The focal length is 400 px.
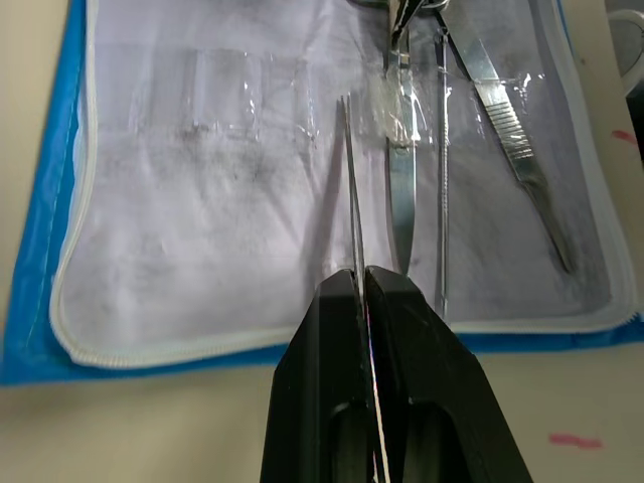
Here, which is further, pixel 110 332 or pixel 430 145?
pixel 430 145

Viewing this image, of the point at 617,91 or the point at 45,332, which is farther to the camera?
the point at 617,91

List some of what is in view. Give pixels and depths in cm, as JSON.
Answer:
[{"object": "slim straight instrument", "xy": [349, 181], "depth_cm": 13.1}]

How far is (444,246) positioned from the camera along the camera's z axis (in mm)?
131

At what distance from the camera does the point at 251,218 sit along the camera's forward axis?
4.88 inches

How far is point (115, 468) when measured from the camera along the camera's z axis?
0.108 metres

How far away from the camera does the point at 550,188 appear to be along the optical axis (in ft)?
0.457

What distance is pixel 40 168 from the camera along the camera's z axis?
0.124 metres

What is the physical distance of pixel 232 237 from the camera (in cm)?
12.2

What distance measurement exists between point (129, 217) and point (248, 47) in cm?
6.9

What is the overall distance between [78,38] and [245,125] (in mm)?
68

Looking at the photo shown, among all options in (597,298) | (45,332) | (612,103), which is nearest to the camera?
(45,332)

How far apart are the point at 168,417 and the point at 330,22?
0.145 m

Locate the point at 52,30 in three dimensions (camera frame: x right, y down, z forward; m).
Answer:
(-0.096, -0.074, 0.141)

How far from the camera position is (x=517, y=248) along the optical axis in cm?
13.3

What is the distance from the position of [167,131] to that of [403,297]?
98mm

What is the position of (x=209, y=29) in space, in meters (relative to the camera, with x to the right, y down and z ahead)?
(-0.039, -0.073, 0.139)

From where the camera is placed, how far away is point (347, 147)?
13.4cm
